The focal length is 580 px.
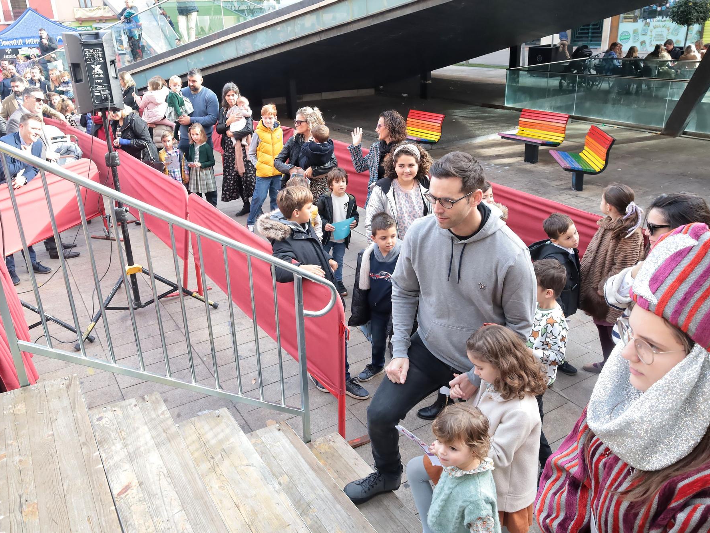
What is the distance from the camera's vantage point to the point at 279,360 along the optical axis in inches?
144

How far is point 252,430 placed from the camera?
422 centimetres

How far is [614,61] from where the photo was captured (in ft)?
45.1

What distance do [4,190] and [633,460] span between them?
21.1 ft

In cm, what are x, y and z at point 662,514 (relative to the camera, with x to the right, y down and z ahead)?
(73, 59, 138)

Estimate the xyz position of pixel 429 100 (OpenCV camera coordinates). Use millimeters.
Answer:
(2470, -5536, 19241)

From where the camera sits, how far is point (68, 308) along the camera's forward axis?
20.1ft

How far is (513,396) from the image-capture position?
8.55 ft

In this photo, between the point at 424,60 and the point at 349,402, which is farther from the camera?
the point at 424,60

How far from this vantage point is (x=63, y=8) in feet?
171

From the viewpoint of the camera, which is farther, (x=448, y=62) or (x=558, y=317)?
(x=448, y=62)

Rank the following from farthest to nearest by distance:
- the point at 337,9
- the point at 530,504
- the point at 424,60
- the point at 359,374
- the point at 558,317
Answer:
the point at 424,60 > the point at 337,9 > the point at 359,374 > the point at 558,317 > the point at 530,504

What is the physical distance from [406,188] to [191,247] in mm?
2914

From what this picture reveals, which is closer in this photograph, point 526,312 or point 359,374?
point 526,312

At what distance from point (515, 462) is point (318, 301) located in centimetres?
169

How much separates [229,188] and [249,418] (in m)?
4.77

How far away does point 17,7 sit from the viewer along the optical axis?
50.9 m

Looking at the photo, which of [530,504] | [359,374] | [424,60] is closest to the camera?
[530,504]

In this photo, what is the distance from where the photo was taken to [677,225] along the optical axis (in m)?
3.08

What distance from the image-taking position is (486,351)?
2.58 m

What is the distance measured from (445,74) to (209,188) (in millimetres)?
20422

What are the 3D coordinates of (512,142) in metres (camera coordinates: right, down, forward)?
(3.57, -2.82, 13.14)

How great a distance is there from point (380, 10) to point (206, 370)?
29.5 feet
